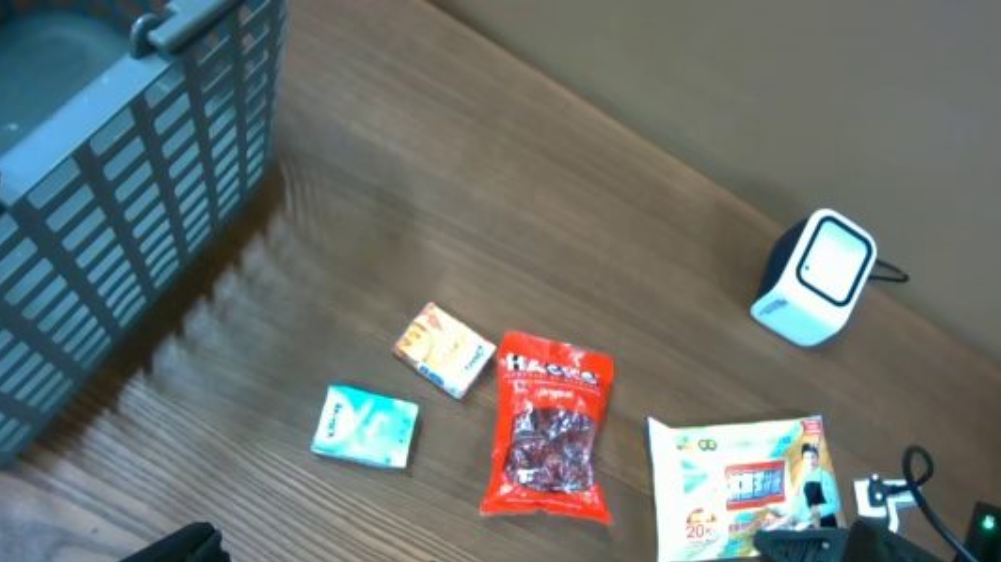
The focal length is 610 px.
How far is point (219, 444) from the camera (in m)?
0.473
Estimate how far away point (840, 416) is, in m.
0.672
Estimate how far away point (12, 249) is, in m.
0.269
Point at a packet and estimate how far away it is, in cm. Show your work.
Pixel: (554, 374)
Opposite edges: (545, 511), (558, 342)
Size in pixels = √((558 − 545)² + (511 − 342)²) = 169 px
True size ≈ 15.5 cm
Distance = focal length × true size ÷ size in pixels = 610 × 15.5 ÷ 169 = 55.9 cm
